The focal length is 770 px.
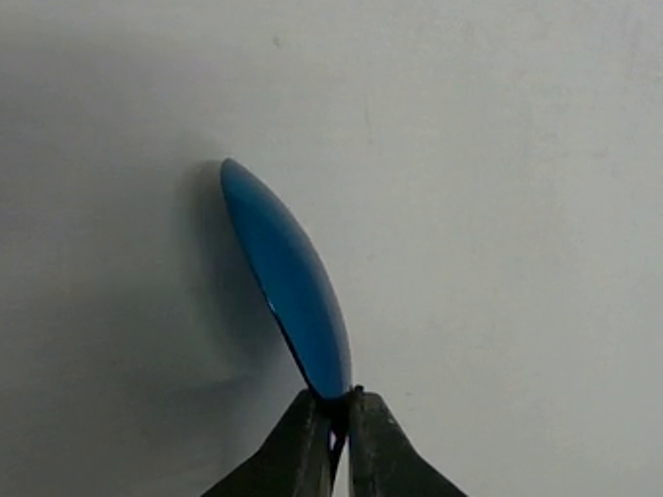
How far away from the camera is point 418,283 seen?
18.2 centimetres

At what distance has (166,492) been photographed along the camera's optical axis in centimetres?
14.3

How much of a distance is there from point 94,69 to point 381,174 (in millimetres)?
67

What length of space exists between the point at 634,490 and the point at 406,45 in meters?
0.181

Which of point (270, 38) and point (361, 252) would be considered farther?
point (361, 252)

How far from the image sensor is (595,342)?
0.773ft

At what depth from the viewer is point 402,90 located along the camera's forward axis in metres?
0.173

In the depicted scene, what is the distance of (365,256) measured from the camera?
0.170 metres

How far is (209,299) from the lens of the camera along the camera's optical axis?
14.6 cm

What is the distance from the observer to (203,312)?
0.475 ft

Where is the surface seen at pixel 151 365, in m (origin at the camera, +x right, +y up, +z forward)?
(-0.033, -0.021, 0.139)

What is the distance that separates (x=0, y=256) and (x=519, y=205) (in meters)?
0.132

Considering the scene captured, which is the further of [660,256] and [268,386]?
[660,256]

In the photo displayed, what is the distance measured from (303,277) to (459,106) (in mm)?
72

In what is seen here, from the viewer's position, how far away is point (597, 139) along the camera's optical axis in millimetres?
225

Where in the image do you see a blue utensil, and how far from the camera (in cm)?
(283,271), 13.6 cm

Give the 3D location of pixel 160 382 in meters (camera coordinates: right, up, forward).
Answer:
(-0.031, -0.025, 0.141)

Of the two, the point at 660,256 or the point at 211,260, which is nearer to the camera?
the point at 211,260
